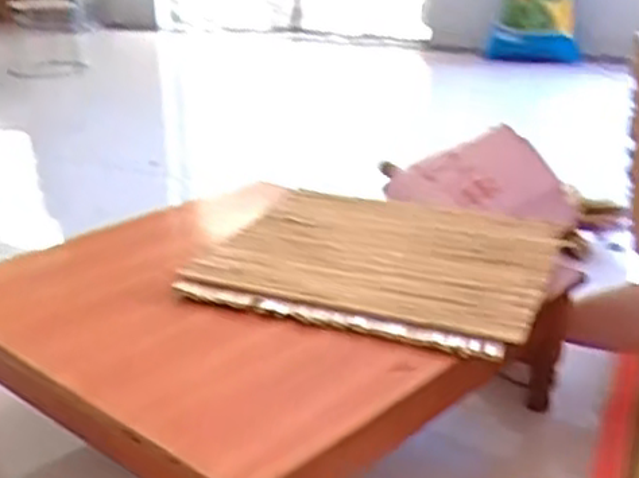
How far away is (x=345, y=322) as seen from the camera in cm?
107.4

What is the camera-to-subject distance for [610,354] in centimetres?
127.8

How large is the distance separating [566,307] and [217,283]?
49.0 centimetres

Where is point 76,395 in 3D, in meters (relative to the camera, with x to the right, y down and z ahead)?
(-0.272, 0.175, 0.953)

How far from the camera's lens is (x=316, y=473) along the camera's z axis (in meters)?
0.834

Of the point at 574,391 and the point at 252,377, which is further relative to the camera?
the point at 574,391

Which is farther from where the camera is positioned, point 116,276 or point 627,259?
point 627,259

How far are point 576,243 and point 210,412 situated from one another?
1081mm

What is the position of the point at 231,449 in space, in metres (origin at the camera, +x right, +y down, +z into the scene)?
(-0.089, 0.212, 0.855)

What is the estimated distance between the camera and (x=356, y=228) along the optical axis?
50.50 inches

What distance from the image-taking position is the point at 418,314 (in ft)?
3.506

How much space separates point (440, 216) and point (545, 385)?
30.6 centimetres

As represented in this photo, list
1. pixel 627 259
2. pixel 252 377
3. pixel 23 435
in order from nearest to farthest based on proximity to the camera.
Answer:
pixel 252 377
pixel 23 435
pixel 627 259

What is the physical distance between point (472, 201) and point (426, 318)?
0.556 m

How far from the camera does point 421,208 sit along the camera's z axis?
133.8 centimetres

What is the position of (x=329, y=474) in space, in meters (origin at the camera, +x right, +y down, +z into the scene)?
(0.010, 0.237, 0.854)

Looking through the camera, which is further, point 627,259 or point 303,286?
point 627,259

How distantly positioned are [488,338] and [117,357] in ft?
1.414

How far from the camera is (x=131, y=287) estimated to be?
1.109 m

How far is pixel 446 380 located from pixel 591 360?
0.391 m

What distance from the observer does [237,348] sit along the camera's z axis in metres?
1.018

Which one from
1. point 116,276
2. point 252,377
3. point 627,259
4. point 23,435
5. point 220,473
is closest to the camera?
point 220,473

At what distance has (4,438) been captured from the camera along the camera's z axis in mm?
1298
